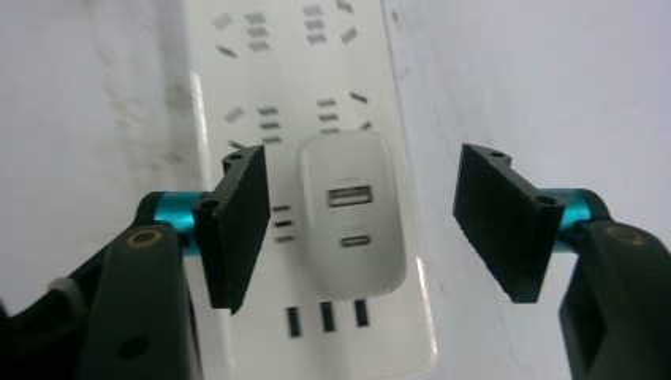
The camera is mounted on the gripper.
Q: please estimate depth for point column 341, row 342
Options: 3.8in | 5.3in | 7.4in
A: 5.3in
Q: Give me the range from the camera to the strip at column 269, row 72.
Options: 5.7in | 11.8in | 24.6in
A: 5.7in
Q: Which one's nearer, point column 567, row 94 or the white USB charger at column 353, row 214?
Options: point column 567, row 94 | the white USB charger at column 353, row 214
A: the white USB charger at column 353, row 214
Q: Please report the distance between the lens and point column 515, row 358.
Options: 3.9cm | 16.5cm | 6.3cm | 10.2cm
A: 16.5cm
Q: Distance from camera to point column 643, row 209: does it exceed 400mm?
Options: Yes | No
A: No
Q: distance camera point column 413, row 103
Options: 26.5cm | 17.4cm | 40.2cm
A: 17.4cm
